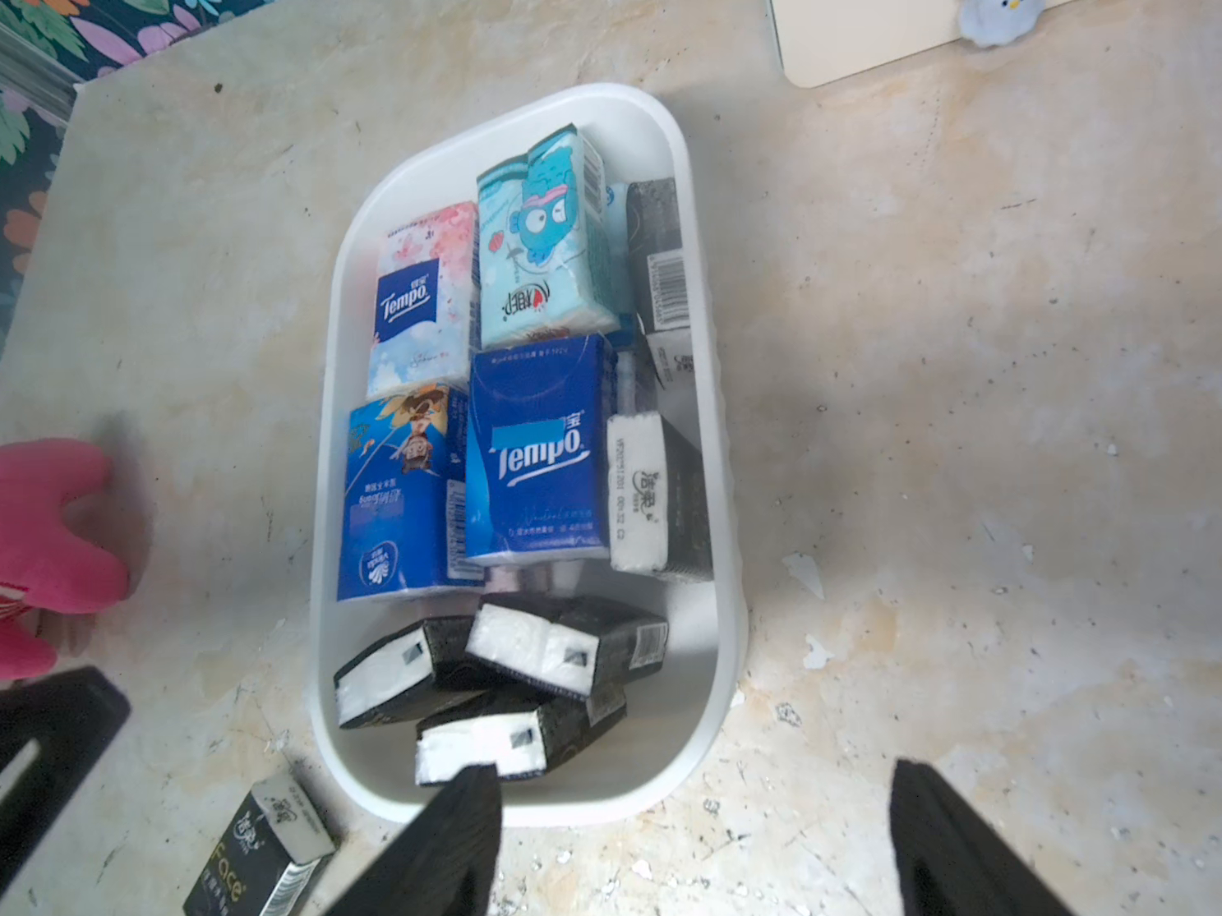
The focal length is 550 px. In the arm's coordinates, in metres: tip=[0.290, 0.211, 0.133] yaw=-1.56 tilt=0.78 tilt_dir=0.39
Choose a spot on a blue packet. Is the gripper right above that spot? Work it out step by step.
Blue packet: pixel (403, 518)
Where the gripper would land: (784, 710)
Offset right in the image ~ -0.124 m
Offset up in the image ~ 0.063 m
Image right, in the arm's axes = (cos(yaw), sin(yaw)) = (cos(-1.56), sin(-1.56)) = (0.011, -1.000)
Image up, in the arm's axes = (-sin(yaw), cos(yaw)) = (1.000, 0.011)
Move = offset right * image right + offset up * image up = -0.124 * (0.011, -1.000) + 0.063 * (1.000, 0.011) = (0.062, 0.125) m
Target = tip + move = (0.290, 0.211) + (0.062, 0.125) = (0.352, 0.336) m
Distance to move = sqrt(0.062**2 + 0.125**2) = 0.140 m
Lined up (within 0.02 m)? 0.140 >= 0.02, so no
